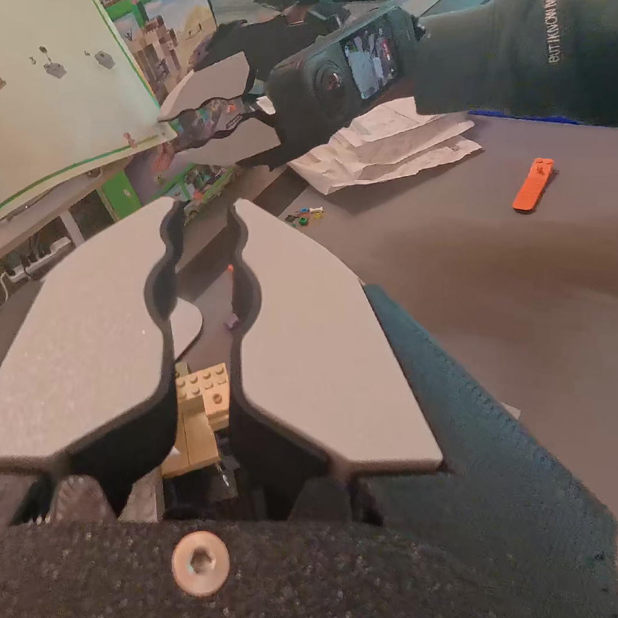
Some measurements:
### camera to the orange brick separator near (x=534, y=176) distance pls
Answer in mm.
480 millimeters.

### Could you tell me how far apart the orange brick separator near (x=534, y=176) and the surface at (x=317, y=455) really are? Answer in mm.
481 millimeters.

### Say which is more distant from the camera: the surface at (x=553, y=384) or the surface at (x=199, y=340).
The surface at (x=199, y=340).

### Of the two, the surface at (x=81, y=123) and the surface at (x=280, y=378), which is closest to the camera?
The surface at (x=280, y=378).

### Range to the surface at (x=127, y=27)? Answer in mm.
394 millimeters.

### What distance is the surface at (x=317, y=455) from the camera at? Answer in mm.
70 millimeters.

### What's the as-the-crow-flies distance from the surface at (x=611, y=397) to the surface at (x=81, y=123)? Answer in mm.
383 millimeters.

